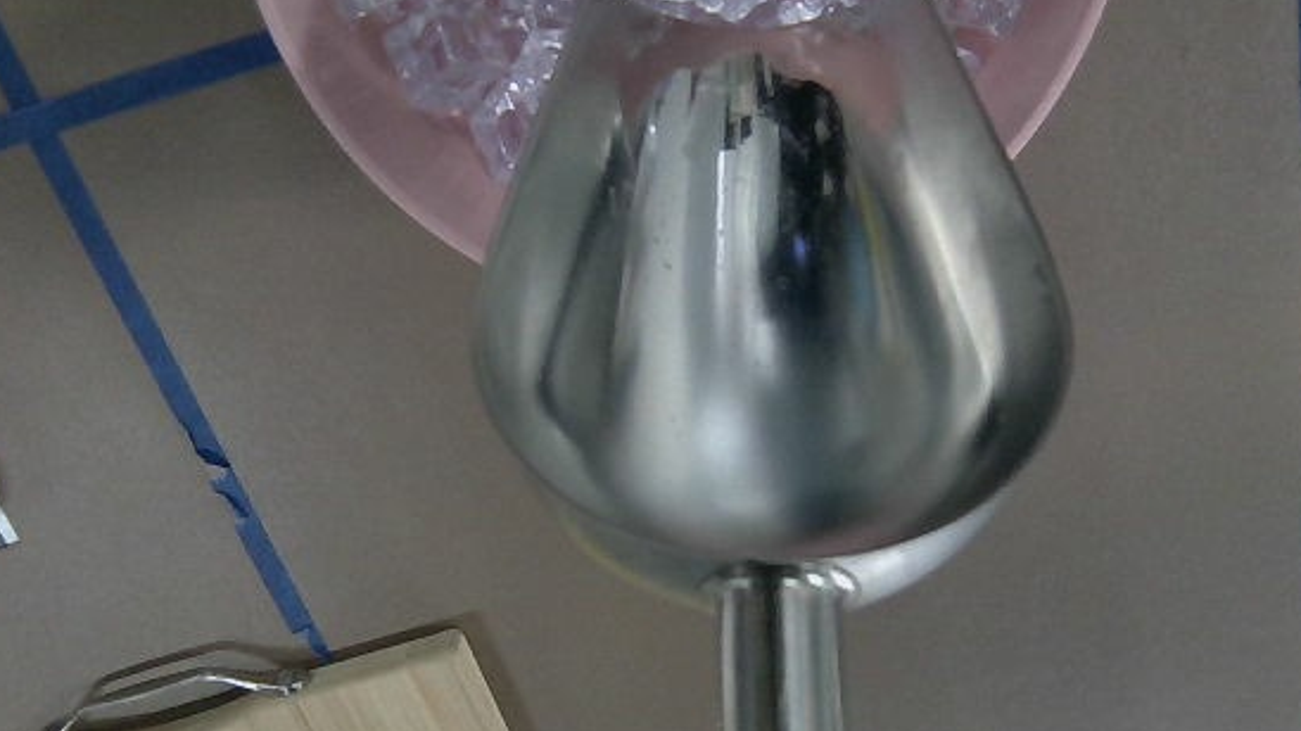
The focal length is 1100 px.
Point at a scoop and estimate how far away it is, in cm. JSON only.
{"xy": [772, 354], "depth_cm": 11.7}
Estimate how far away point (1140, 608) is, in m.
0.446
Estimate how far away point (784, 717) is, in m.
0.109
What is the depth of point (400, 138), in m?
0.273
